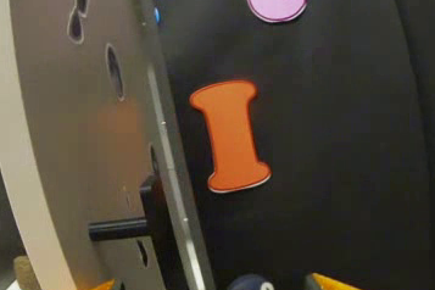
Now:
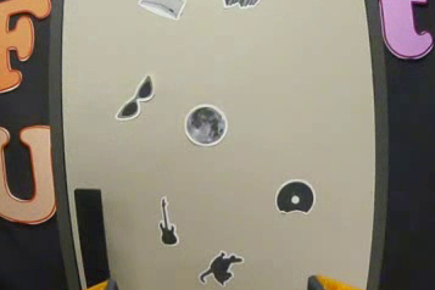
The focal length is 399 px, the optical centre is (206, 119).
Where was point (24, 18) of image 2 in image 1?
out of view
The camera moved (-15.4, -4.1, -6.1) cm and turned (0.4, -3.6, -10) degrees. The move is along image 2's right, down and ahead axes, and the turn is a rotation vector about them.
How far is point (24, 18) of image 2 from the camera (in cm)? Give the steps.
In image 1: out of view, so can't triangulate
Estimated depth: about 98.3 cm
